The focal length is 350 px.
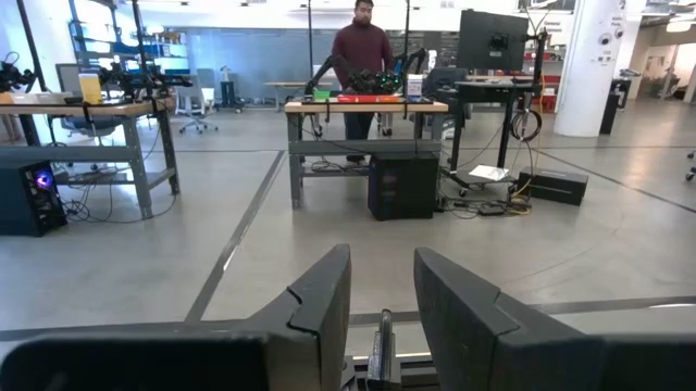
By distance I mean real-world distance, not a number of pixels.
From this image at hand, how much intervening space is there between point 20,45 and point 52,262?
2.400 metres

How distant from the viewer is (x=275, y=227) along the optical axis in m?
2.175

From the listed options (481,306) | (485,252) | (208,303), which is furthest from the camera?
(485,252)

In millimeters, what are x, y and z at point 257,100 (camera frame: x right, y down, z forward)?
(-1209, -1274, 4531)

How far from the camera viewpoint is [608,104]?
4.185 m

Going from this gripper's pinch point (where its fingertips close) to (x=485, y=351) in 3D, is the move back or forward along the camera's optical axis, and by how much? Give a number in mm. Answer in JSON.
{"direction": "back", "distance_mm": 48}

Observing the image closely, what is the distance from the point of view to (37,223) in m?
2.095

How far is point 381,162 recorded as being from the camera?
7.229ft

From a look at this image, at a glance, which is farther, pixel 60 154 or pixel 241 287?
pixel 60 154

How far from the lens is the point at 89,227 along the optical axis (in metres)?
2.191

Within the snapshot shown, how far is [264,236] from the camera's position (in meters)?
2.066

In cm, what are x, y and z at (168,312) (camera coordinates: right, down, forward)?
(-75.9, 46.9, 145.1)

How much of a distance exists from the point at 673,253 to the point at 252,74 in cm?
430.7

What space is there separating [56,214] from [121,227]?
431mm

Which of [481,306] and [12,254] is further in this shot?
[12,254]

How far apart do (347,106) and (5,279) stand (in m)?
1.883

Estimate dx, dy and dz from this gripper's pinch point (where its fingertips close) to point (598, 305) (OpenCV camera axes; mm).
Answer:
(1039, 433, 1368)

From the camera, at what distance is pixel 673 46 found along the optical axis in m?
4.744

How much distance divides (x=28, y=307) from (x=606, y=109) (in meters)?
5.437

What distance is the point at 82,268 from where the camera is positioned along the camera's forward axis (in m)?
1.757

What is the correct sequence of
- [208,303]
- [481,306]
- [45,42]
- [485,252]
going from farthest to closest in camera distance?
[45,42]
[485,252]
[208,303]
[481,306]

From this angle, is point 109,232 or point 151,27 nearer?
point 109,232

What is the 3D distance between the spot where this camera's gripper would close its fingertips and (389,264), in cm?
174.8

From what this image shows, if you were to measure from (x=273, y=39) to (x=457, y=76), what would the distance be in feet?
7.977

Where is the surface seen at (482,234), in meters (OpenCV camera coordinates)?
(0.792, 0.210, 2.122)

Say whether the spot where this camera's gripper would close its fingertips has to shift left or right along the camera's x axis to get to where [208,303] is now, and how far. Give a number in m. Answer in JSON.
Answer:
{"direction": "left", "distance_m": 0.617}

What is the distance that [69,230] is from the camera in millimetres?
2144
